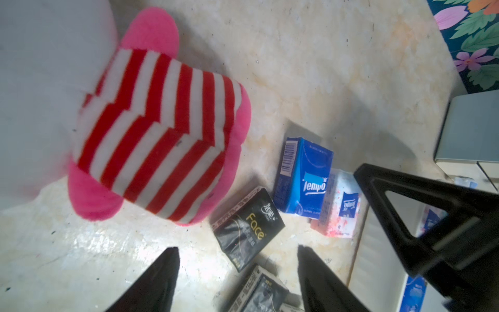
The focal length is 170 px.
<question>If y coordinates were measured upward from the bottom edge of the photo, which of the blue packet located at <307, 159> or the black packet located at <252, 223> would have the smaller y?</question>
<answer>the black packet</answer>
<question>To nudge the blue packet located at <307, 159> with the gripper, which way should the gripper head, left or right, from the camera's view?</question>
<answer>right</answer>
